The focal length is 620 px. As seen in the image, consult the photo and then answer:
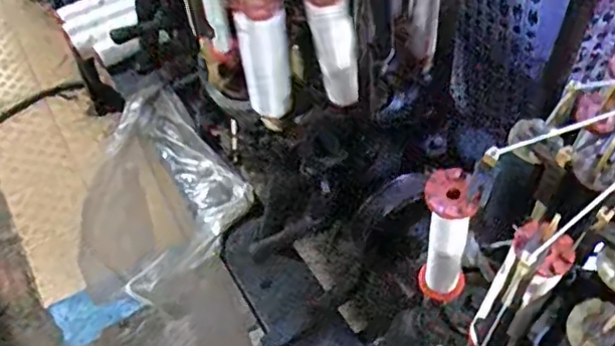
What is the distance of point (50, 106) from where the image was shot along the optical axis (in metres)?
1.983

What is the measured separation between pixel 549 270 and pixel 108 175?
2.736 feet

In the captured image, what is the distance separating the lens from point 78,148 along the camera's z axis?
1999 millimetres

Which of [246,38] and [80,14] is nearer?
[246,38]

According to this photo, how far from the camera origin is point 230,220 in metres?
0.902

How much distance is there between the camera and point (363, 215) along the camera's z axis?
749 mm

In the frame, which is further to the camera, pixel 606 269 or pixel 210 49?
pixel 210 49

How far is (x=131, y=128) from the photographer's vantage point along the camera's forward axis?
3.428 ft

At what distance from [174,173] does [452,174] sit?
616 millimetres

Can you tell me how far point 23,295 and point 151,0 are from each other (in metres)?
0.924

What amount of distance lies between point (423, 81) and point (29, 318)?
1.267m

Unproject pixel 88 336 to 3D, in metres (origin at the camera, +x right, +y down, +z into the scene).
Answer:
(-0.519, 0.392, 1.566)

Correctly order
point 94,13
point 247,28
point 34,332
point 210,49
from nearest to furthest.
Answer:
point 247,28 → point 210,49 → point 94,13 → point 34,332

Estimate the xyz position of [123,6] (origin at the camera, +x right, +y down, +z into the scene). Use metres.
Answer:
(-0.319, -0.292, 1.130)

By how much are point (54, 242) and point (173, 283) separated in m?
0.887

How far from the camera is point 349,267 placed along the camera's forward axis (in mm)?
791

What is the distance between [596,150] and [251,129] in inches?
17.93

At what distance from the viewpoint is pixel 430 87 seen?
2.457ft

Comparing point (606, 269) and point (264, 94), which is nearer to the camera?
point (606, 269)

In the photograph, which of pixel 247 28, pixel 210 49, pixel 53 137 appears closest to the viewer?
pixel 247 28

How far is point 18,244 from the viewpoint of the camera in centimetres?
168.8

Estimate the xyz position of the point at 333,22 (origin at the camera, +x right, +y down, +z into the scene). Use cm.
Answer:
(2.7, -15.2, 62.6)

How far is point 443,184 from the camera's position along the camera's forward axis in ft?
1.464
